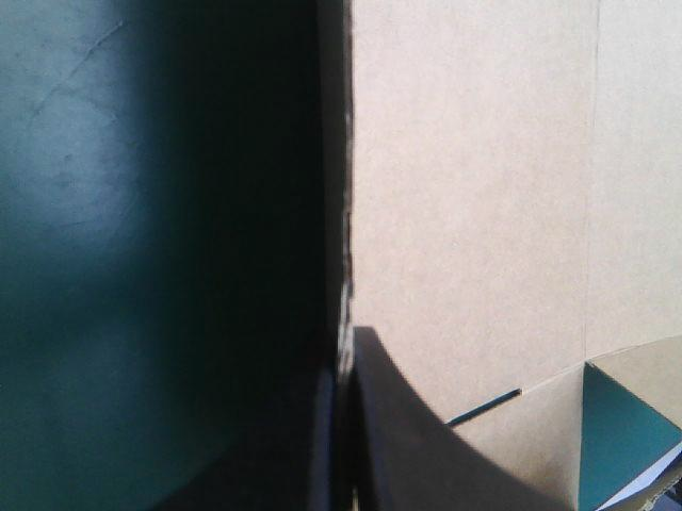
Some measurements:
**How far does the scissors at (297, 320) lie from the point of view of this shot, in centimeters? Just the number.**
Can't see any scissors.

**What's the z-distance of the point at (80, 231) from the camera, in centimeters? Just the number.**
15.4

**Let me check the distance from the box at (469, 213) to the point at (401, 293). In centimeters, please. Just the number.**
5.2

